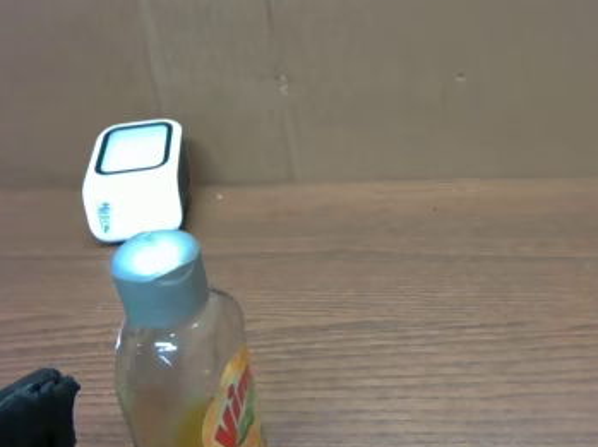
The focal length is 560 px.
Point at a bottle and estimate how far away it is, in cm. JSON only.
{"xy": [185, 387], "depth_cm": 20.2}
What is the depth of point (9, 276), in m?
0.51
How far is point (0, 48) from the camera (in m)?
0.64
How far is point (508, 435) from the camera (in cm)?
31.0
